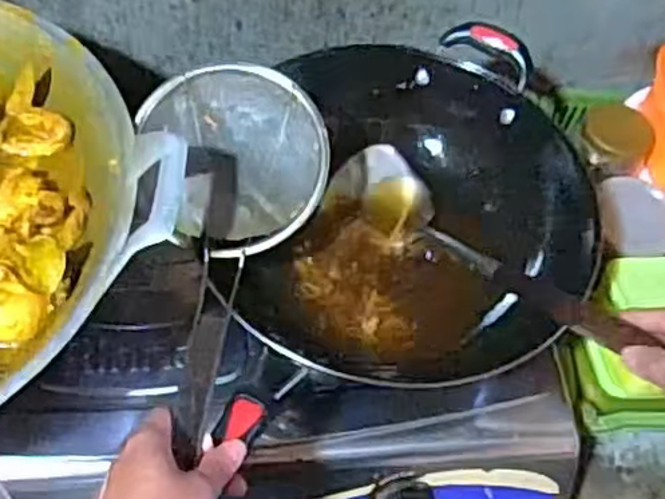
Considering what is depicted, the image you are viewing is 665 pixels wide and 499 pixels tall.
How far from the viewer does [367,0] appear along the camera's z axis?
32.50 inches

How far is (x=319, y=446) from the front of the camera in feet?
2.24

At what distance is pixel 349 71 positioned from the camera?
75.9 centimetres

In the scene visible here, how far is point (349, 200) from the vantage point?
72.2 centimetres

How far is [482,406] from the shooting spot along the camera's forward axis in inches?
27.70

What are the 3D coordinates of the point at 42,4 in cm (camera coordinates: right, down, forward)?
(-27.6, -23.2, 77.6)

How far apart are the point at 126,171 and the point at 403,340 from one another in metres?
0.25

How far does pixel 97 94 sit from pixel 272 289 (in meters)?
0.21

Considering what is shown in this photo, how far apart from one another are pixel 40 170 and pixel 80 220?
0.190ft

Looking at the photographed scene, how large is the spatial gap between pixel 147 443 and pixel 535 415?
35.1 centimetres

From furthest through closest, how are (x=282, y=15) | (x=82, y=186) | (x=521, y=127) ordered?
(x=282, y=15) → (x=521, y=127) → (x=82, y=186)

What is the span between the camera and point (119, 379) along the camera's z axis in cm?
67.2

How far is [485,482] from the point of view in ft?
2.30

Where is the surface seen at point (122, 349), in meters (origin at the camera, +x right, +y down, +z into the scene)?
(-0.175, 0.083, 0.684)

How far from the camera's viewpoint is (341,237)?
713mm

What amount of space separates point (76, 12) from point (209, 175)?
0.28 meters

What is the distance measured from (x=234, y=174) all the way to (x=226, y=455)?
0.23m

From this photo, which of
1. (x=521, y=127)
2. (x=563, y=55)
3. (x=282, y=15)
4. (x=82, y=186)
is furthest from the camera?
(x=563, y=55)

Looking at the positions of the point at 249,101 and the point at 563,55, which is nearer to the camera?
the point at 249,101

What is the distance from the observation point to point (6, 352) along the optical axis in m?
0.57

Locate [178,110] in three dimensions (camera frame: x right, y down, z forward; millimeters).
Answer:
(-120, -108, 647)

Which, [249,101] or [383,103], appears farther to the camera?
[383,103]

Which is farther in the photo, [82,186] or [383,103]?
[383,103]
